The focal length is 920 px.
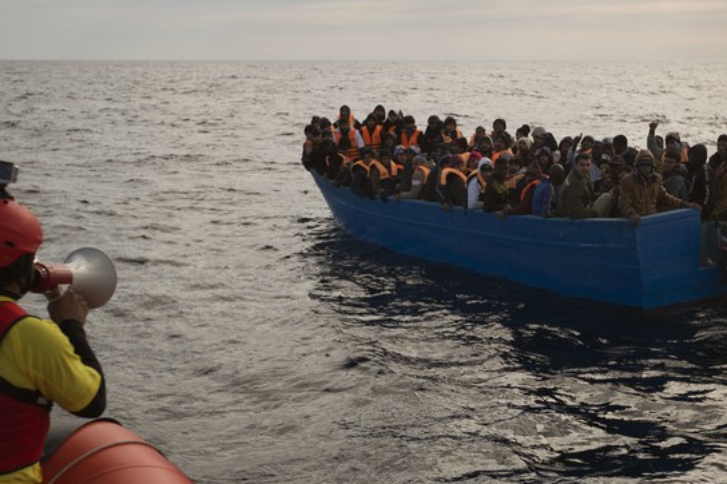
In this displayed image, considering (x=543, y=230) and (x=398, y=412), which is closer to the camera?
(x=398, y=412)

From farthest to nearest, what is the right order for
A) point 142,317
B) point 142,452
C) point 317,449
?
1. point 142,317
2. point 317,449
3. point 142,452

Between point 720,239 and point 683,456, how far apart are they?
177 inches

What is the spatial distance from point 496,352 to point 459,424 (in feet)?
8.19

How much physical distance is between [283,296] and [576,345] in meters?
5.59

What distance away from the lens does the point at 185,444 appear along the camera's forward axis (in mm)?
9068

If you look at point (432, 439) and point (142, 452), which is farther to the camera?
point (432, 439)

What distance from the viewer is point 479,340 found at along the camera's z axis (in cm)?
1208

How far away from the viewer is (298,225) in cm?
2303

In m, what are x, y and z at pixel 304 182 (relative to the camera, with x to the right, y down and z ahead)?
(-2.07, -2.06, 32.51)

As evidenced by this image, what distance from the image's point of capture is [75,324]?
147 inches

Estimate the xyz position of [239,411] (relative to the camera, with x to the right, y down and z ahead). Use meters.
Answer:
(-1.34, 1.83, 9.94)

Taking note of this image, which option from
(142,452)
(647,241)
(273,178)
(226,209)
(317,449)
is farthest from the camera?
(273,178)

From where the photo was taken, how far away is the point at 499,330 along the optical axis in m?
12.4

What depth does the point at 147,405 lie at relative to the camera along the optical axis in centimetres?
1020

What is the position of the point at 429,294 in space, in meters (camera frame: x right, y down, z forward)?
(1.05, 0.84, 14.57)

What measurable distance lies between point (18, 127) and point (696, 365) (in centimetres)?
5407

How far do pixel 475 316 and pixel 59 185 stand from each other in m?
22.5

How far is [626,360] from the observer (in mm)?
10883

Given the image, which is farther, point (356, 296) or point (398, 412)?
point (356, 296)

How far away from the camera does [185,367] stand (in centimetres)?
1165

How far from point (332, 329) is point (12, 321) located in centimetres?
984

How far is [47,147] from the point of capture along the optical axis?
45727 mm
